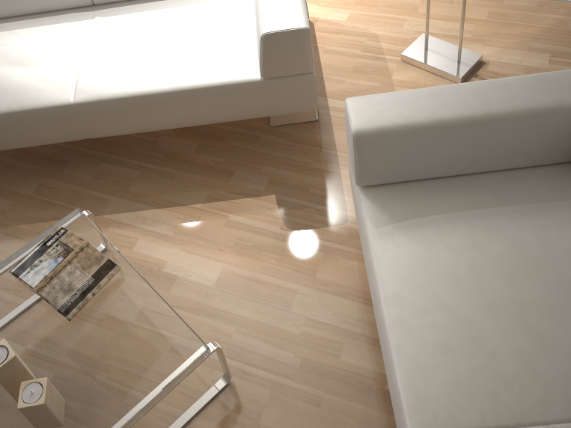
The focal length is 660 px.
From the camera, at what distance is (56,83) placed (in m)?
2.36

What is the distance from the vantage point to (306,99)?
237cm

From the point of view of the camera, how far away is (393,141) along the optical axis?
1.81m

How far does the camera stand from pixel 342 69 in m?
2.83

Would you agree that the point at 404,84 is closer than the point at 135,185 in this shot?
No

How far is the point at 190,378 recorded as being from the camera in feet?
6.74

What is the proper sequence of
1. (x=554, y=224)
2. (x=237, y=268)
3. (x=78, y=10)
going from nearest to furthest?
(x=554, y=224) < (x=237, y=268) < (x=78, y=10)

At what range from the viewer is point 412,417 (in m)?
1.54

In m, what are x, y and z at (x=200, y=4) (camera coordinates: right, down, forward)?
(-0.35, -0.85, 2.57)

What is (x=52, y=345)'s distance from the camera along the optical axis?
6.16 ft

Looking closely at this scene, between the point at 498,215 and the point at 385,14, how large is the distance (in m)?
1.55

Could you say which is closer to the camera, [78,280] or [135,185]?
[78,280]

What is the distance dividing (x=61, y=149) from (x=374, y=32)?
1.49 meters

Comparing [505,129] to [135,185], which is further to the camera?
[135,185]

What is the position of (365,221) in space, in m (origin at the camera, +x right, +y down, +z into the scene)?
(0.22, 0.02, 1.87)

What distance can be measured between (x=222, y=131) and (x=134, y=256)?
0.65 metres

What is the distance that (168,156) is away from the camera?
8.59 feet

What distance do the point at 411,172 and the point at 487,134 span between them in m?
0.23

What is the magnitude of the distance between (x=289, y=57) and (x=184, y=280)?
836 mm

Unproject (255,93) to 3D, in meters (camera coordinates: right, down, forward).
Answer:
(-0.11, -0.43, 2.32)

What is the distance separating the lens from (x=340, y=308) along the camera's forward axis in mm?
2142

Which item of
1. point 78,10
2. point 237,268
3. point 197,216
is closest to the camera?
point 237,268

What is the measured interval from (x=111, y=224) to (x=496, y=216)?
1359 millimetres
